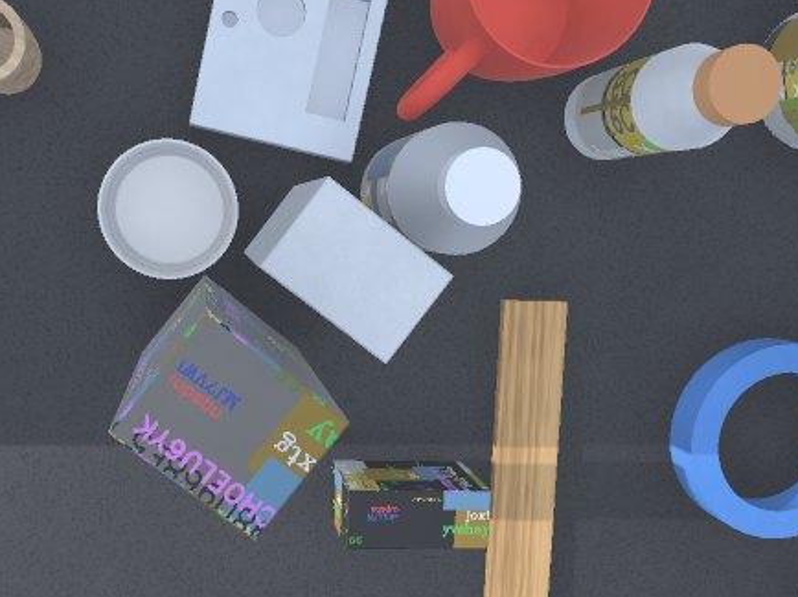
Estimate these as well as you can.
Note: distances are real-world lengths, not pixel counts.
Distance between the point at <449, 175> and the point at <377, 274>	5 centimeters
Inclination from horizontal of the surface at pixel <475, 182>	0 degrees
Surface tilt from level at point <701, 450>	2 degrees
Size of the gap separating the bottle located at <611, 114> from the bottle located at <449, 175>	6 centimeters
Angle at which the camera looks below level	78 degrees
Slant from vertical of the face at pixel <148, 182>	90 degrees
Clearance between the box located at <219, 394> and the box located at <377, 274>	2 centimeters
